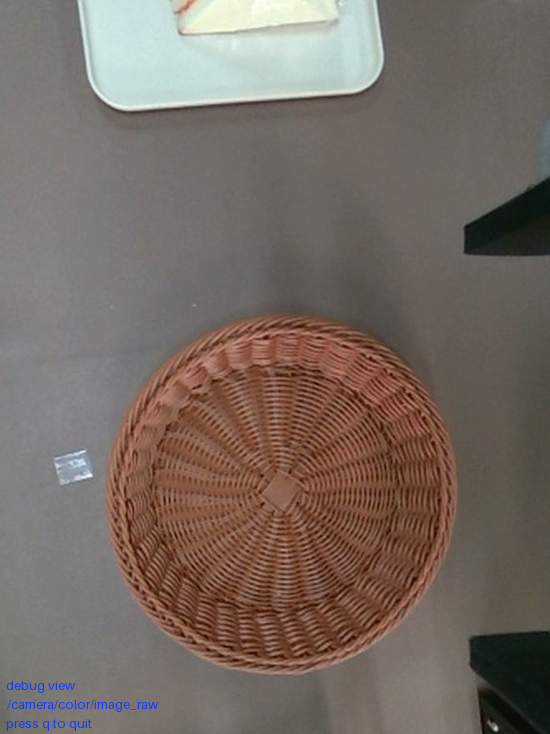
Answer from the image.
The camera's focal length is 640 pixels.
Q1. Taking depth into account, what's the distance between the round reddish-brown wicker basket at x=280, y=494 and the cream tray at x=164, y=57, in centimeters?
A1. 39.5 cm

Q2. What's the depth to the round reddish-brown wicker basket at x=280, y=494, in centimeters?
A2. 56.4 cm

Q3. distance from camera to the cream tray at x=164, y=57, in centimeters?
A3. 56.6 cm

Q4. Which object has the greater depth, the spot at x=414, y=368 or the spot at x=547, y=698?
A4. the spot at x=414, y=368

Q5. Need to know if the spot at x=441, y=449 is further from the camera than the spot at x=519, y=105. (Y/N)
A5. N

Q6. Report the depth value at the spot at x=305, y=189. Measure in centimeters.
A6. 58.8 cm

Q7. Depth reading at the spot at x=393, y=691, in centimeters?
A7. 58.7 cm

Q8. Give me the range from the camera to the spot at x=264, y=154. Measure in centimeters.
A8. 58.2 cm

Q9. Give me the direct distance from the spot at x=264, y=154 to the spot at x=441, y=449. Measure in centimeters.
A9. 30.1 cm

